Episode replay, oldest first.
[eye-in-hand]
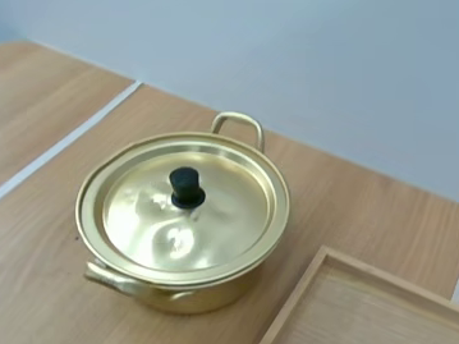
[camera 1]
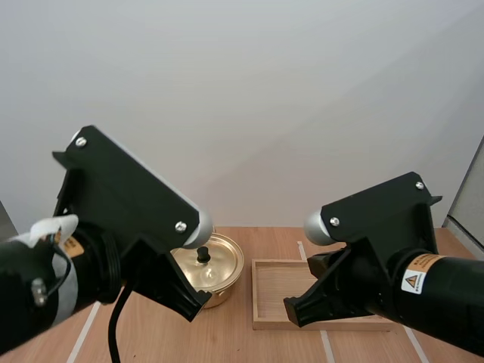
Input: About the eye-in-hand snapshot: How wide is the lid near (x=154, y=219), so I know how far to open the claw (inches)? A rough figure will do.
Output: 7
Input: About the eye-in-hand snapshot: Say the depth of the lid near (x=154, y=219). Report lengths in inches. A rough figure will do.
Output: 15
